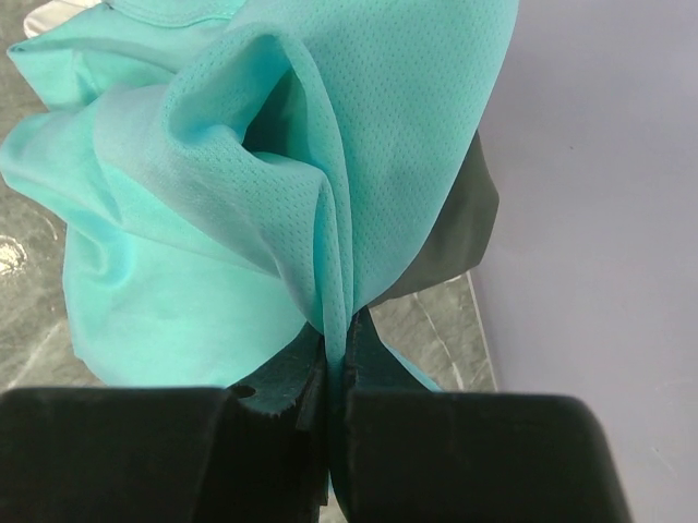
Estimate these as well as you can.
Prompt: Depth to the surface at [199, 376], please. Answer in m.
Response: 0.178 m

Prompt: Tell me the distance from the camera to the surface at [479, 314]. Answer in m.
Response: 0.415 m

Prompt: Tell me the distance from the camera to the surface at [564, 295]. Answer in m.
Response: 0.336 m

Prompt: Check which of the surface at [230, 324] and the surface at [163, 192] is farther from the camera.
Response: the surface at [230, 324]

